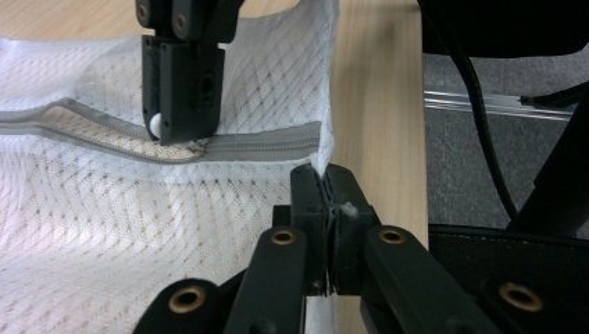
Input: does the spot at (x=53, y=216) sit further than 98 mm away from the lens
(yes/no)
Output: yes
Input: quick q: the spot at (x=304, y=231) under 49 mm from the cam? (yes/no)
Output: no
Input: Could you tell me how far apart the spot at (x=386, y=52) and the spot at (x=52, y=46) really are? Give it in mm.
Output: approx 225 mm
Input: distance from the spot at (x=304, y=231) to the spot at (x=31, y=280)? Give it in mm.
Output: Best guess: 111 mm.
